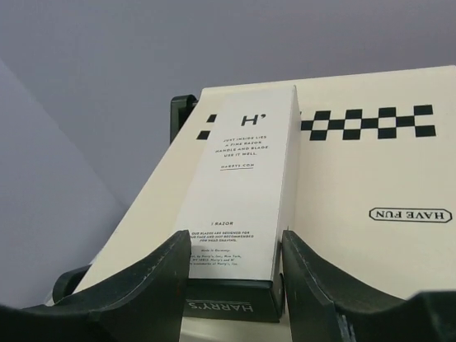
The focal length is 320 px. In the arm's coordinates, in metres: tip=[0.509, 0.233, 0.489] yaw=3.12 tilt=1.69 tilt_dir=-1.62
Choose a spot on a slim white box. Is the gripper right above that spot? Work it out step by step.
Slim white box: at (236, 211)
Spot straight below the gripper: (236, 242)
Gap right in the picture ≈ 0.000 m
Gap up in the picture ≈ 0.019 m
Picture right, in the arm's axes = (cos(yaw), sin(yaw)) = (cos(3.12), sin(3.12)) = (-1.000, 0.022)
Picture up, in the arm's axes = (-sin(yaw), cos(yaw)) = (-0.022, -1.000)
Move = gap right * picture right + gap up * picture up = 0.000 * (-1.000, 0.022) + 0.019 * (-0.022, -1.000) = (0.000, -0.019) m
Target = tip + move = (0.509, 0.233) + (0.000, -0.019) = (0.509, 0.214) m
Distance to move = sqrt(0.000^2 + (-0.019)^2) = 0.019 m
Lined up (within 0.02 m)? 0.019 < 0.02, so yes
